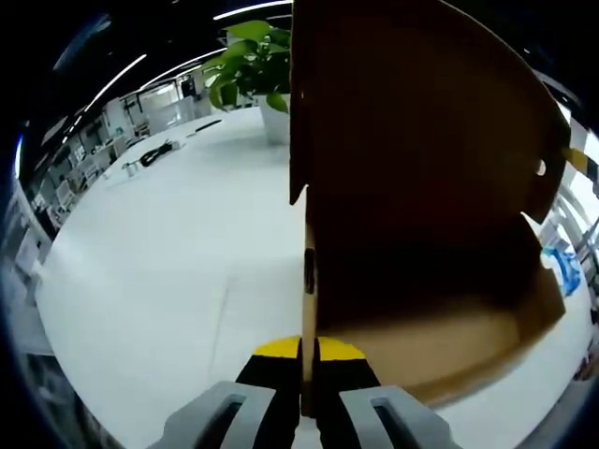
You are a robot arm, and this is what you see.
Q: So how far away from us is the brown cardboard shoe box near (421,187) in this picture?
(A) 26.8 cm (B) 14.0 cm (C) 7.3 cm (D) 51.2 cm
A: B
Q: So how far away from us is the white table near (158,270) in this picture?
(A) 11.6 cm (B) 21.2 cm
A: B
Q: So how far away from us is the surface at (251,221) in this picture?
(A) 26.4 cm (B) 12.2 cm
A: A
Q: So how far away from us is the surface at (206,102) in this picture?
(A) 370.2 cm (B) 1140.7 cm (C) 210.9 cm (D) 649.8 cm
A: A
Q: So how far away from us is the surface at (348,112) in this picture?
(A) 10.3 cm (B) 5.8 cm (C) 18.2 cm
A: A
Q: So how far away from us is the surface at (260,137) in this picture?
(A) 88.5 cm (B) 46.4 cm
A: B
